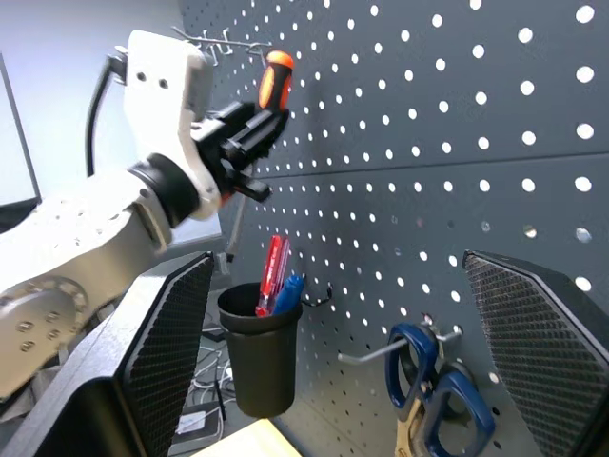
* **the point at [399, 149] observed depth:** 25.2 centimeters
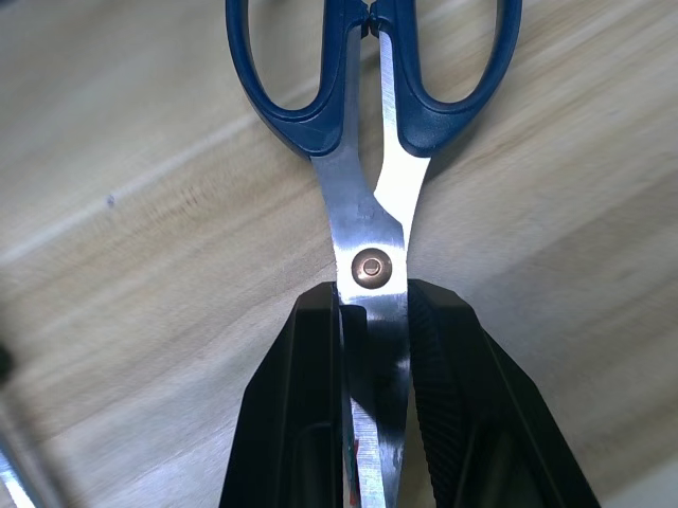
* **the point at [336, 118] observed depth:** 10.3 centimeters
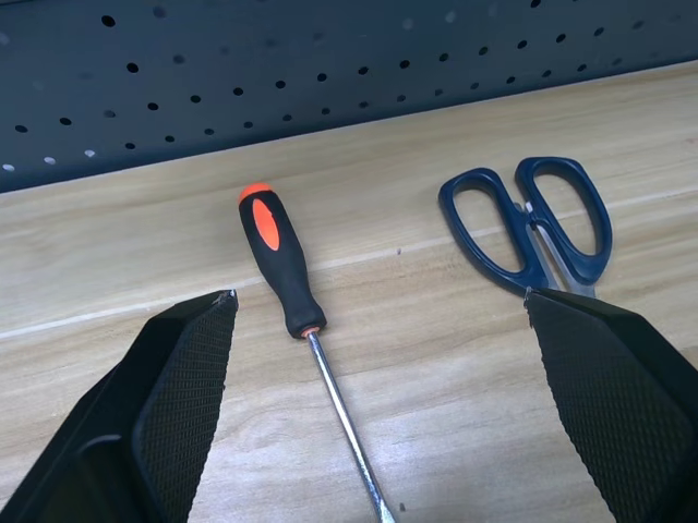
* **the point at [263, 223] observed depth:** 23.4 centimeters
